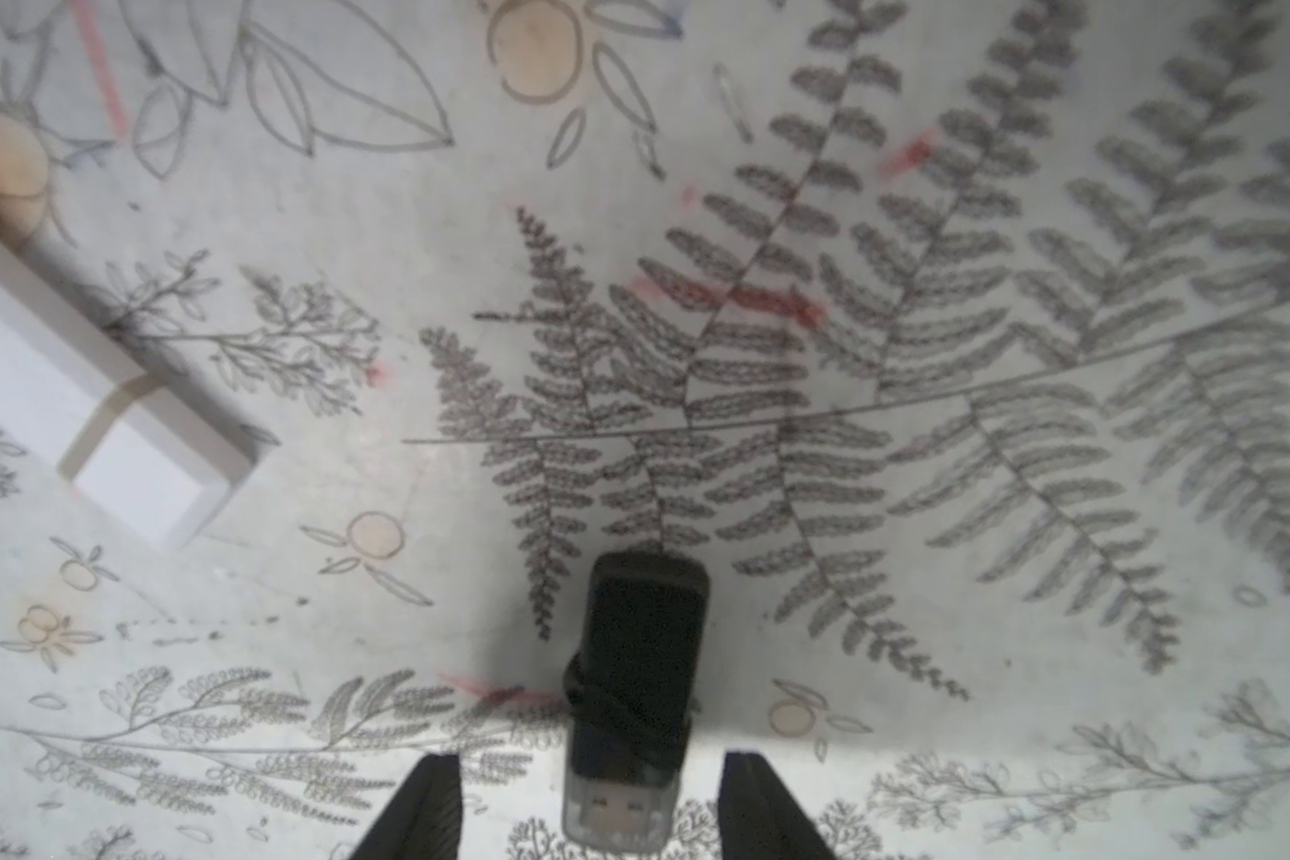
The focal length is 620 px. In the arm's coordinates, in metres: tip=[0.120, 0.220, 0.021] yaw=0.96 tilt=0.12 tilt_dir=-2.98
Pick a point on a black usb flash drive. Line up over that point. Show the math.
Black usb flash drive: pixel (637, 648)
Where the gripper would land: (596, 758)
Gap right in the picture ≈ 0.006 m
Gap up in the picture ≈ 0.020 m
Picture right, in the arm's axes = (cos(yaw), sin(yaw)) = (cos(0.96), sin(0.96)) = (0.574, 0.819)
Picture up, in the arm's axes = (-sin(yaw), cos(yaw)) = (-0.819, 0.574)
Move = gap right × picture right + gap up × picture up = 0.006 × (0.574, 0.819) + 0.020 × (-0.819, 0.574) = (-0.013, 0.016) m
Target = tip + move = (0.120, 0.220) + (-0.013, 0.016) = (0.107, 0.236) m
Length of the move = √((-0.013)² + 0.016²) = 0.021 m
Lined up to begin with (within 0.02 m)? 0.021 ≥ 0.02, so no
